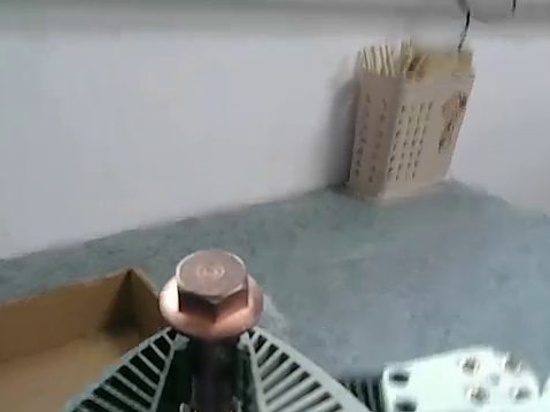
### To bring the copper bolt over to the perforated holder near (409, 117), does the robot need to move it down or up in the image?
up

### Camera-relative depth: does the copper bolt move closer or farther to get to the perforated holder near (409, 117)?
farther

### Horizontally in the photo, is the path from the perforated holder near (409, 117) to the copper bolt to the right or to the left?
left

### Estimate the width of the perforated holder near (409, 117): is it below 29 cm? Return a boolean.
True

